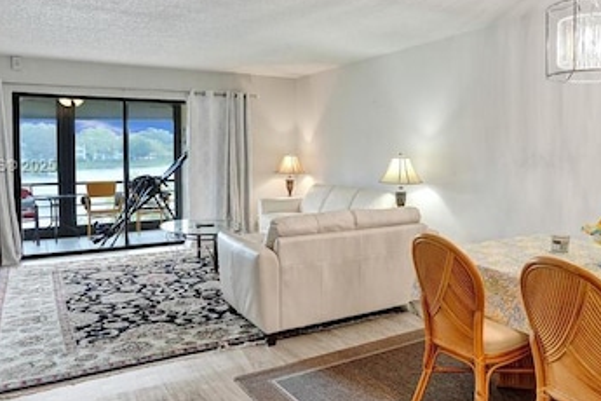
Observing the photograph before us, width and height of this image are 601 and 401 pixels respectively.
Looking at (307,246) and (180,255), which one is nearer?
(307,246)

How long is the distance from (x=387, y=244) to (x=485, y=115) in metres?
1.59

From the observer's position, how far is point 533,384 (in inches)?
110

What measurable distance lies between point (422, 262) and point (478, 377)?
0.55 meters

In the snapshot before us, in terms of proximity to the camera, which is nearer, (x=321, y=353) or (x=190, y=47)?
(x=321, y=353)

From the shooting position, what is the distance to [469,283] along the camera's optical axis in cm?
226

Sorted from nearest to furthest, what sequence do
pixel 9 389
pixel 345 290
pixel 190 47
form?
pixel 9 389, pixel 345 290, pixel 190 47

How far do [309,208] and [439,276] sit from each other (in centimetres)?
472

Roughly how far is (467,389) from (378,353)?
72cm

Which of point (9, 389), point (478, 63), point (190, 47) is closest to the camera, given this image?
point (9, 389)

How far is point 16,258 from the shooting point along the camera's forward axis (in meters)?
6.69

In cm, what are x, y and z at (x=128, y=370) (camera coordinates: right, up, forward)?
(-98, -98, 344)

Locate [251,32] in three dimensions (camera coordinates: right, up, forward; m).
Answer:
(-0.42, 1.55, 5.01)

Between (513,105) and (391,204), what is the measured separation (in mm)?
1776

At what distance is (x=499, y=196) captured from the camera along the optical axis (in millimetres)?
4559

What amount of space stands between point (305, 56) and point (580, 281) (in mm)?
4988

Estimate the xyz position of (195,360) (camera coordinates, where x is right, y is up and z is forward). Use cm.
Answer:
(-61, -97, 355)

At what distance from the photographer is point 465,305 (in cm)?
232

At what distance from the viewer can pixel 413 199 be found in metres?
5.67

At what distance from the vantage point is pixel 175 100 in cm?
748

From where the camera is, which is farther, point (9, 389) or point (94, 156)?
point (94, 156)

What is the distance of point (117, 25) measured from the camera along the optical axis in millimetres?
4856

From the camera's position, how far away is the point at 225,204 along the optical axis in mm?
7681
